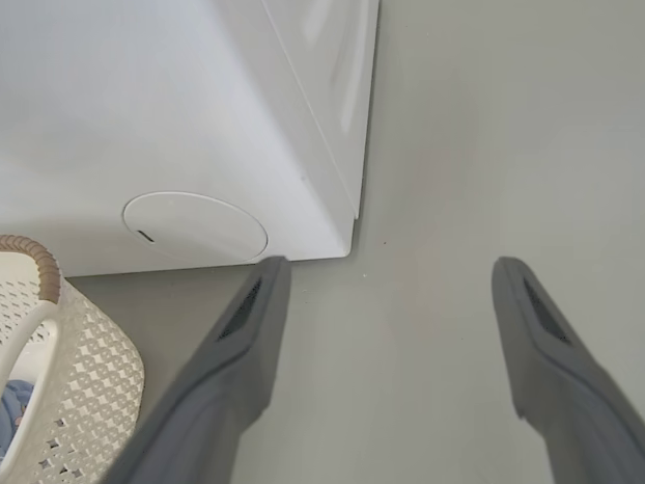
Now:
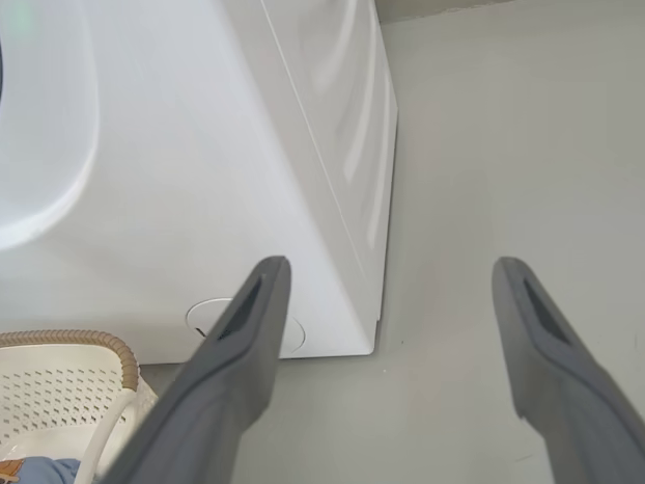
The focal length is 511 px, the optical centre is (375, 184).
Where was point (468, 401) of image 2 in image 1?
[459, 307]
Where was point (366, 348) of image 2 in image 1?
[342, 250]
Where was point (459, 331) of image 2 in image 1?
[450, 230]
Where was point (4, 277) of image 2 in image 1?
out of view
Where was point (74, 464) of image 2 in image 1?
[21, 387]
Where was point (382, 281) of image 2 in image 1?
[360, 176]
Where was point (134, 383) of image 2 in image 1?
[54, 294]
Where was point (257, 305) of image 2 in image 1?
on the gripper
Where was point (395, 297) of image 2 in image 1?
[376, 193]
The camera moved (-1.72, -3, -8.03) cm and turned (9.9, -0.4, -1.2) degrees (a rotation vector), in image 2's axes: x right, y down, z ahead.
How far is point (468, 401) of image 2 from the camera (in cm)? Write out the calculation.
Same point in image 1: (459, 307)
Lens distortion: small
Corrected for the turn = (459, 307) rotated by (-9.9, 0.4, 1.2) degrees = (464, 408)
Parallax in y = 408 - 401 = 7 px, too small to triangulate
Depth by eye: about 43.6 cm
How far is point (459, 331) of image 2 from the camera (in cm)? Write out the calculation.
Same point in image 1: (450, 230)
Lens distortion: small
Corrected for the turn = (450, 230) rotated by (-9.9, 0.4, 1.2) degrees = (454, 323)
Parallax in y = 323 - 331 = -8 px, too small to triangulate
Depth by eye: about 48.6 cm
